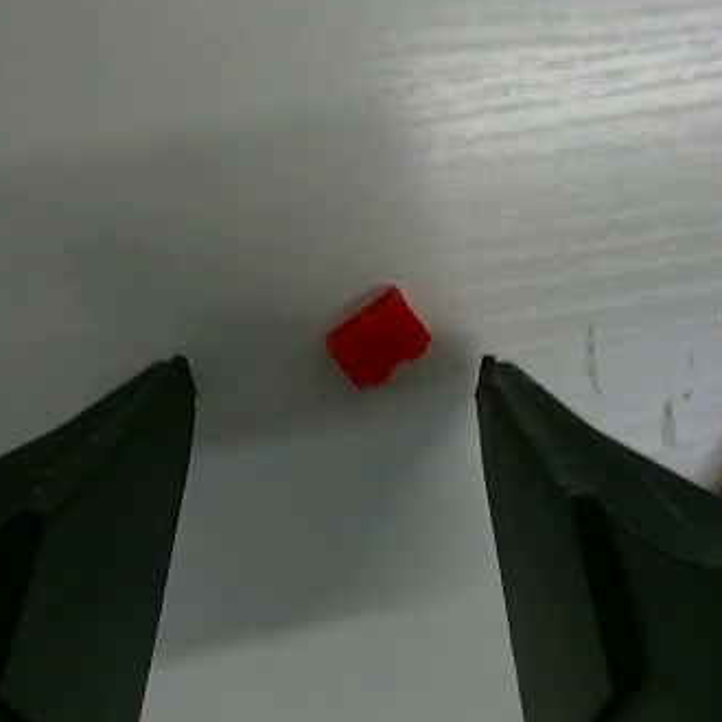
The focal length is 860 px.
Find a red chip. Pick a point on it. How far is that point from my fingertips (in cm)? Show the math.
Where the fingertips would meet: pixel (330, 379), depth ~ 14.9 cm
Red chip: pixel (383, 338), depth ~ 14.9 cm
Forward = object depth - fingertip depth = 14.9 - 14.9 = 0.0 cm
Right of the fingertips ~ 0.9 cm
Down from the fingertips ~ -0.7 cm
Total distance = sqrt(forward**2 + right**2 + down**2) = sqrt(0.0**2 + 0.9**2 + (-0.7)**2) = 1.1 cm
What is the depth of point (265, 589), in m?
0.16
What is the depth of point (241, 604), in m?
0.16
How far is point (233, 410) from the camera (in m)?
0.15
